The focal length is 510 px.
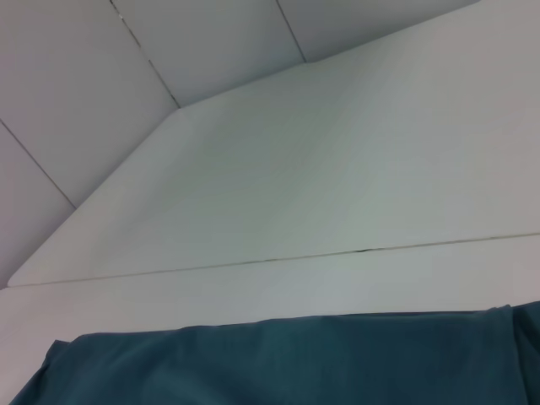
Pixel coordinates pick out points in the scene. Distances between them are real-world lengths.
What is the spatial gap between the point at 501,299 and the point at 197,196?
515 millimetres

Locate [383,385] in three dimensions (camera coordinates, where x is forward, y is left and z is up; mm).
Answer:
(350, -74, -123)

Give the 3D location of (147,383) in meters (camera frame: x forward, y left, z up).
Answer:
(0.483, 0.119, -0.168)

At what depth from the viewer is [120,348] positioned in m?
0.552

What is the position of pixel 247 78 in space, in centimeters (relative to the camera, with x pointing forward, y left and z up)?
(115.9, 6.1, 28.4)

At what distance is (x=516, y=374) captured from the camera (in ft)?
1.010

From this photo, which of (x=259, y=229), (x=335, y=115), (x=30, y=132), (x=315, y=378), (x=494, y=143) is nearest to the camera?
(x=315, y=378)

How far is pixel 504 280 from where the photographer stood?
0.379 metres

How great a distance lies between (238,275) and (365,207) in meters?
0.156

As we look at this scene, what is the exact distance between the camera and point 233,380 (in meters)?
0.427

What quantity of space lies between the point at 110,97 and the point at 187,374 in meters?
0.843

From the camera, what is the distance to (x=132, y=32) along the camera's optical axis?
120.0cm

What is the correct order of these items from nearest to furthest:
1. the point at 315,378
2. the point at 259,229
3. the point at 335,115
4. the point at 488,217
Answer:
1. the point at 315,378
2. the point at 488,217
3. the point at 259,229
4. the point at 335,115

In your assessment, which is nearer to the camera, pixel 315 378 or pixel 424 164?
pixel 315 378

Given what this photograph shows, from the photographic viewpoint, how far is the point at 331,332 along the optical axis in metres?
0.412

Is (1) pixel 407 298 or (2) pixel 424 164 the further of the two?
(2) pixel 424 164

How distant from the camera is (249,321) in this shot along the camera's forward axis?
0.485 m

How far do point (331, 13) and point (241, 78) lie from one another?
0.875 ft

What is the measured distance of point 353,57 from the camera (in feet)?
3.108

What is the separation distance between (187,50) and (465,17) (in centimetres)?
61.1

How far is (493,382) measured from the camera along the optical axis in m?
0.312

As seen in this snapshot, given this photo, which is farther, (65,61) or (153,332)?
(65,61)

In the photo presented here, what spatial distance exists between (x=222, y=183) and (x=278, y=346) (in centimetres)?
39.3
